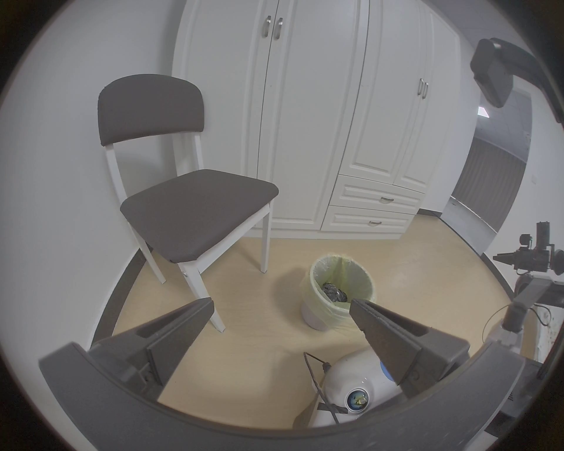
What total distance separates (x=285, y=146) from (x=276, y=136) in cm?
6.2

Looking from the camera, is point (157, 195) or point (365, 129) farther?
point (365, 129)

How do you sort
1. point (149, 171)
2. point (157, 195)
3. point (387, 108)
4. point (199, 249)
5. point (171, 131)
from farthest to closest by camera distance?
1. point (149, 171)
2. point (387, 108)
3. point (171, 131)
4. point (157, 195)
5. point (199, 249)

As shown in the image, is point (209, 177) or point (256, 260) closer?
point (209, 177)

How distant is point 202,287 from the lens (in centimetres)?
30.5

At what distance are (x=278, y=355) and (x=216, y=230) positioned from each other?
485 mm

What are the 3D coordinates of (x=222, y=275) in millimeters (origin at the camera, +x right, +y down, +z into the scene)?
(-279, 232, 679)

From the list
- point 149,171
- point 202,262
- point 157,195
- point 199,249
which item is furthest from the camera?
point 149,171

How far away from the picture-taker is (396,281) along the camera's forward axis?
0.749 m

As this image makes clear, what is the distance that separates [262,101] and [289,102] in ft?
0.353

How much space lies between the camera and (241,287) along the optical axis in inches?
25.44

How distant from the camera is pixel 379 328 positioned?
5.9 centimetres

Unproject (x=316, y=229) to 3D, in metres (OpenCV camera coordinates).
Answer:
(0.219, 0.017, 0.936)

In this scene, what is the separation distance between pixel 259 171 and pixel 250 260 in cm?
44.8

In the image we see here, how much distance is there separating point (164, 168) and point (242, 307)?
2.949ft

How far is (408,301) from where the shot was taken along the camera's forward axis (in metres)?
0.634

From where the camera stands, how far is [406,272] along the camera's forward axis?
2.679 feet

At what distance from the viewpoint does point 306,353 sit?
17.47 inches

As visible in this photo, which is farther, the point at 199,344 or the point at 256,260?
the point at 256,260

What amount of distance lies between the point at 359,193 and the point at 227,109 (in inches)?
30.68

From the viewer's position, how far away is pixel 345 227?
95.1cm

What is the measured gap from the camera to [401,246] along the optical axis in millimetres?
1045

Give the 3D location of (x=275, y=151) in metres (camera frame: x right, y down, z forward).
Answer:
(-0.029, -0.334, 0.630)
